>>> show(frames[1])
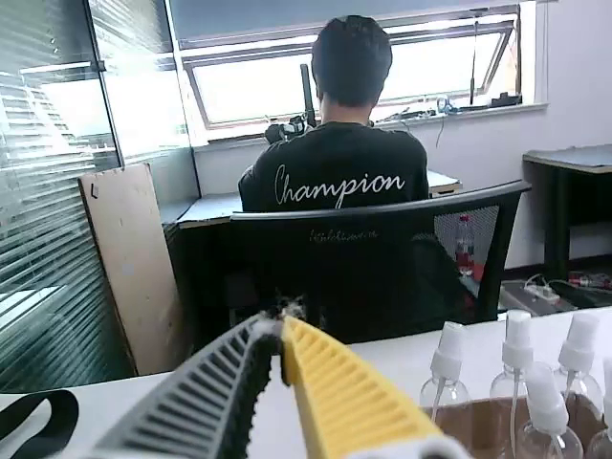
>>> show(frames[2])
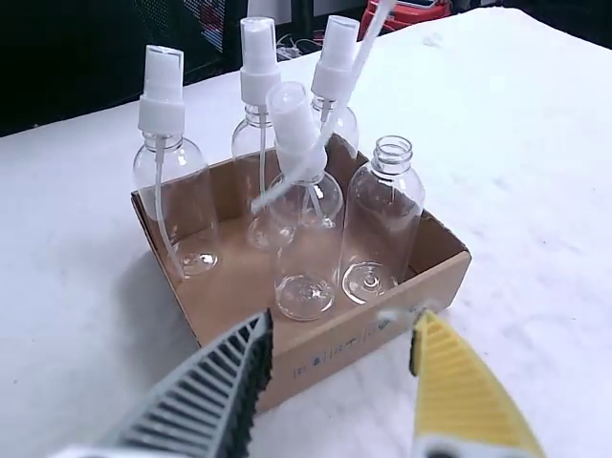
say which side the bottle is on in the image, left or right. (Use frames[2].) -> Left
